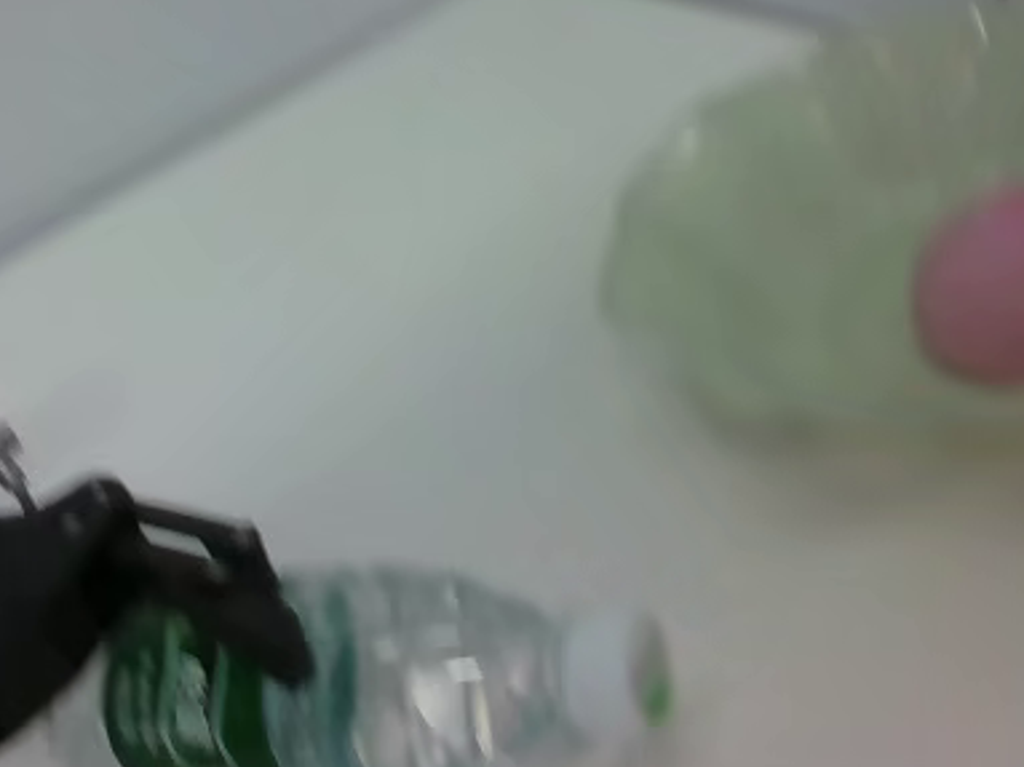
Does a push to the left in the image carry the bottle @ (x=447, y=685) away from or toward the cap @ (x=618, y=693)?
away from
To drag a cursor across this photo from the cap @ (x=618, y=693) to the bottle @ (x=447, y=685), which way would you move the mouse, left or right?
left
